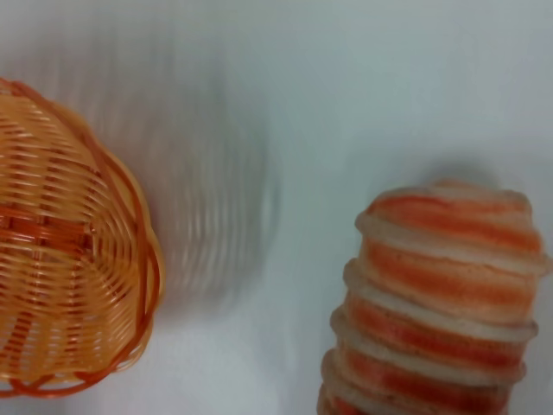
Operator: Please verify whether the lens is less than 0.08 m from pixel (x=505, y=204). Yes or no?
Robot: no
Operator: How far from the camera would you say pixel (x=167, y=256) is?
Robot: 0.239 m
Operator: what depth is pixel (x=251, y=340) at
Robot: 0.227 m
